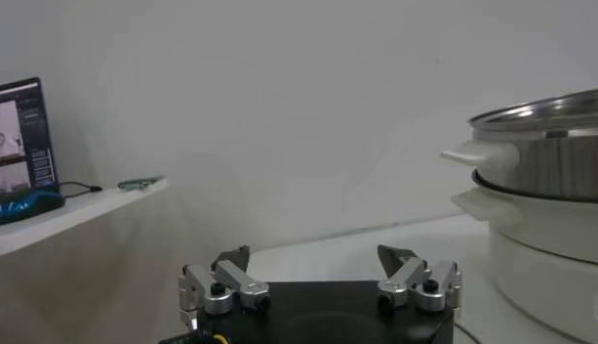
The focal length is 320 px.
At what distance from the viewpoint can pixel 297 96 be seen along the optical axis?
67.2 cm

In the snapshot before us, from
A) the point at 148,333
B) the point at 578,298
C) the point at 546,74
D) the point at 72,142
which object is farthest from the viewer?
the point at 148,333

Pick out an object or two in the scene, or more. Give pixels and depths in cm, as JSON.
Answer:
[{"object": "steamer", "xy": [547, 190], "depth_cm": 28.0}]

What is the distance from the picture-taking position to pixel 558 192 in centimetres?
27.3

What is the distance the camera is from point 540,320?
12.60 inches

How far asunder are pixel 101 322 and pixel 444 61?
986 millimetres

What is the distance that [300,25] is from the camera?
0.650m

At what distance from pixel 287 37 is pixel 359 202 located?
1.223 feet

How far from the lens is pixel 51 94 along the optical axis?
713mm

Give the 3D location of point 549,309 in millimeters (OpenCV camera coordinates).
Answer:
(239, 130, 305)

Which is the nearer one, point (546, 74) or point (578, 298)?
point (578, 298)

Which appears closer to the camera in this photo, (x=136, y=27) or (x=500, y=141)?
(x=500, y=141)

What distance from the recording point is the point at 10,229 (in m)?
0.345

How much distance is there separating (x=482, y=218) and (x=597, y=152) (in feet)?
0.356

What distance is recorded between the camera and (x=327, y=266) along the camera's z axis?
562 mm

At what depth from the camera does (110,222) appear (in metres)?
0.745

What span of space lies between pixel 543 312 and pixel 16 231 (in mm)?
534

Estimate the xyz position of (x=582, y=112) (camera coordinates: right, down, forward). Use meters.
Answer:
(0.371, -0.077, 0.423)
